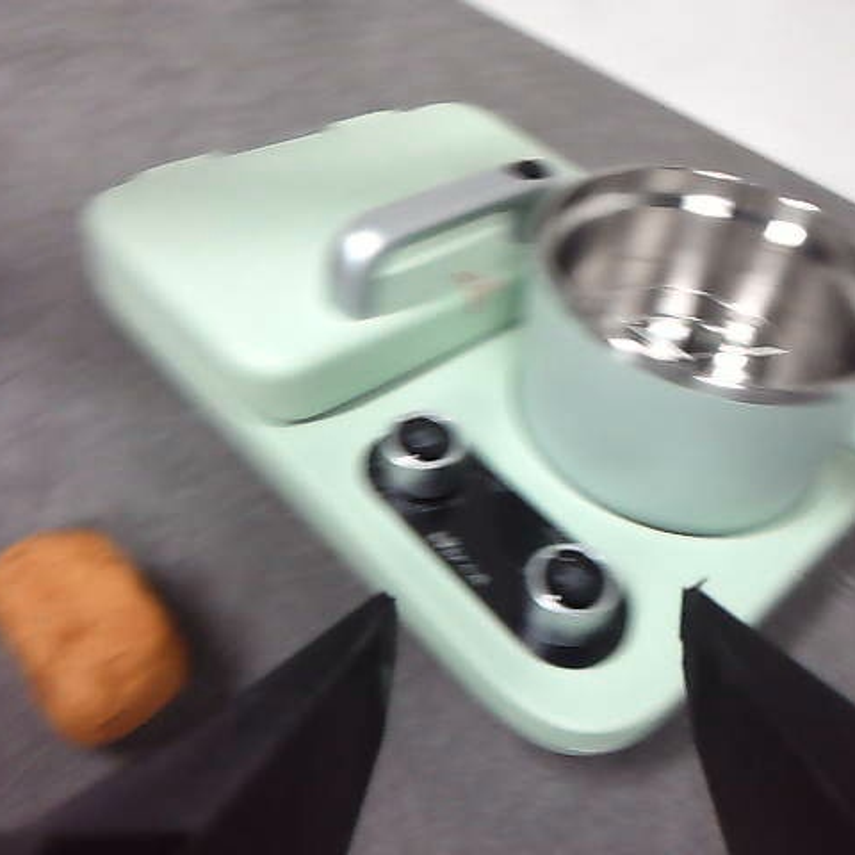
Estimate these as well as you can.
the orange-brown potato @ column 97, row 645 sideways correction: left by 153 millimetres
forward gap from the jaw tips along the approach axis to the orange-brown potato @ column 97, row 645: 130 millimetres
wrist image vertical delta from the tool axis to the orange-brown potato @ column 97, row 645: down by 101 millimetres
